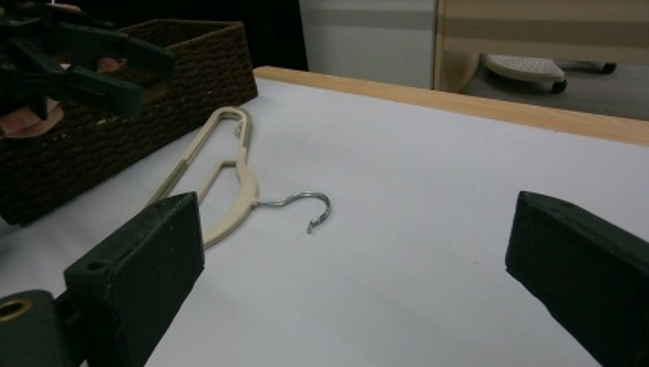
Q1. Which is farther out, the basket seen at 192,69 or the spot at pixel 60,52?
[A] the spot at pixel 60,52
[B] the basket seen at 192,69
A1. [B] the basket seen at 192,69

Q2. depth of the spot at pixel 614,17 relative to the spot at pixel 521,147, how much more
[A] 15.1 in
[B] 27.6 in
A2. [B] 27.6 in

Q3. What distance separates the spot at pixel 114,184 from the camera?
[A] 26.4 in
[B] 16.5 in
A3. [B] 16.5 in

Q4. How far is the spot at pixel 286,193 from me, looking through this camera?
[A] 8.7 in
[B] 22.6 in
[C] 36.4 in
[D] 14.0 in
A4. [D] 14.0 in

